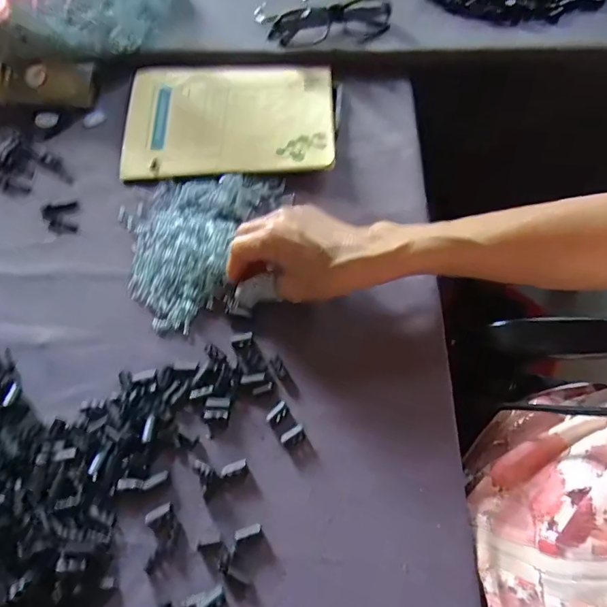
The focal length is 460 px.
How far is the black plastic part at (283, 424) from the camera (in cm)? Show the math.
Opposite edges: (272, 407), (298, 444)
True size: about 3.3 cm
Apparent size = sqrt((298 - 272)^2 + (444 - 407)^2) = 45 px
Depth = focal length * true size / apparent size = 460 * 3.3 / 45 = 33.7 cm
